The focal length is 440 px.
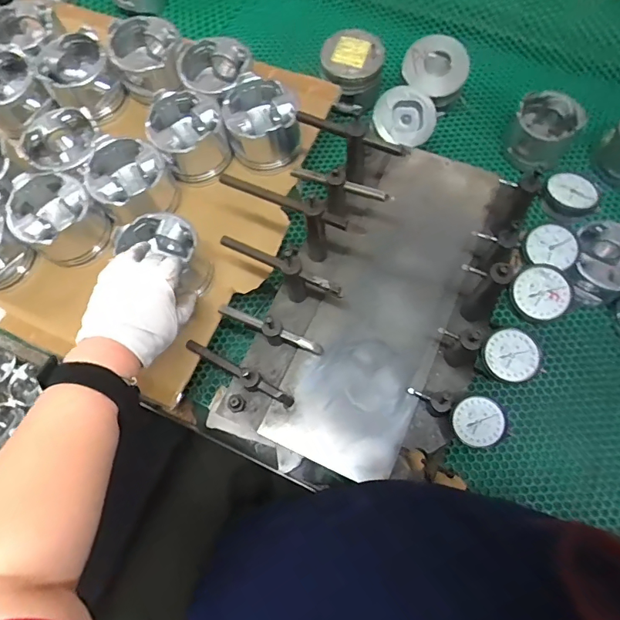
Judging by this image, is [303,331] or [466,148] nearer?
[303,331]

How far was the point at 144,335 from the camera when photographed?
0.42 metres

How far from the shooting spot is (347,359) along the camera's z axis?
50.9 centimetres

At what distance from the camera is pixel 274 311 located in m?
0.55

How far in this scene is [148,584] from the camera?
1.13m

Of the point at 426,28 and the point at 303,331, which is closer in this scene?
the point at 303,331

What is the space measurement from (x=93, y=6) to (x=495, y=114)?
905 millimetres

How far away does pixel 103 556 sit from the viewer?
1.11 meters

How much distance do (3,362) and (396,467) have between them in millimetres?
1026

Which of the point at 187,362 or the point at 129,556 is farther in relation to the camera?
the point at 129,556

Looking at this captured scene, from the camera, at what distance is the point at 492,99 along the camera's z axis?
0.83 meters

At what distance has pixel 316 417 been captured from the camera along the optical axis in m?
0.49

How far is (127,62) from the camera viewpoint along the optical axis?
64.5 centimetres

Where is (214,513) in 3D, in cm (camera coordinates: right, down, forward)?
(-25.6, 54.6, 117.5)

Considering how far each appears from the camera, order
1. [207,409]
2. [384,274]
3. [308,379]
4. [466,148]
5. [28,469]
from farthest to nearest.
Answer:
[466,148], [207,409], [384,274], [308,379], [28,469]

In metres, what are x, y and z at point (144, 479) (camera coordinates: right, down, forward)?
(-0.437, 0.447, 1.154)

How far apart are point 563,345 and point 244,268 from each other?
0.48 meters

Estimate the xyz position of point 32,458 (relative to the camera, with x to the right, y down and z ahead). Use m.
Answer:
(-0.194, 0.104, 0.305)

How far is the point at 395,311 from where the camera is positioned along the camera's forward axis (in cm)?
52.9

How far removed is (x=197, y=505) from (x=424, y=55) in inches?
45.72

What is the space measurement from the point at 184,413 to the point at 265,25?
0.83 metres

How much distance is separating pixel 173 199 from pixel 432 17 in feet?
2.10

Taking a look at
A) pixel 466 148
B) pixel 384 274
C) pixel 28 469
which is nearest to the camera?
pixel 28 469
